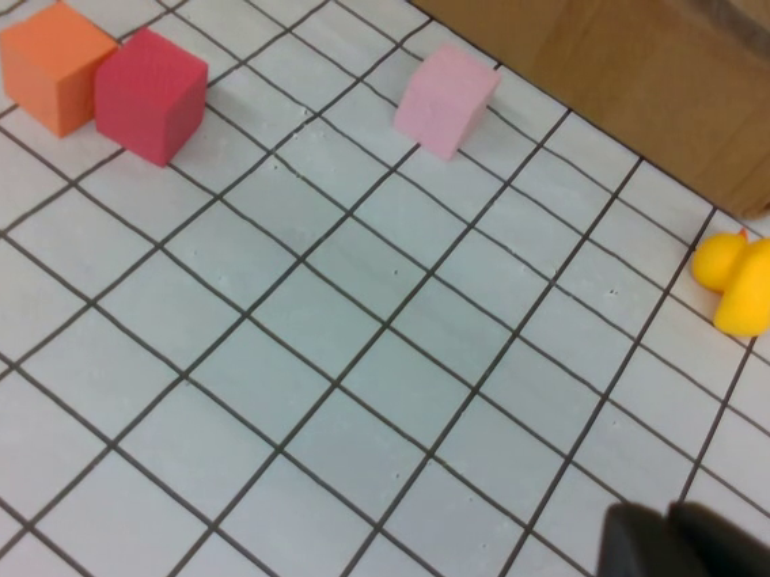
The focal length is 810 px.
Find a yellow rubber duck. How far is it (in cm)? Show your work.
Position in the image: (729, 265)
Edge pixels: (731, 234), (731, 334)
Size in pixels = 334 - 234 = 100 px
Physical size: about 4.8 cm
Distance = focal length * physical size / size in pixels = 810 * 4.8 / 100 = 38.9 cm
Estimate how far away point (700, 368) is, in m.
0.381
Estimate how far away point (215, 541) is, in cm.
28.3
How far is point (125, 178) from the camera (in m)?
0.351
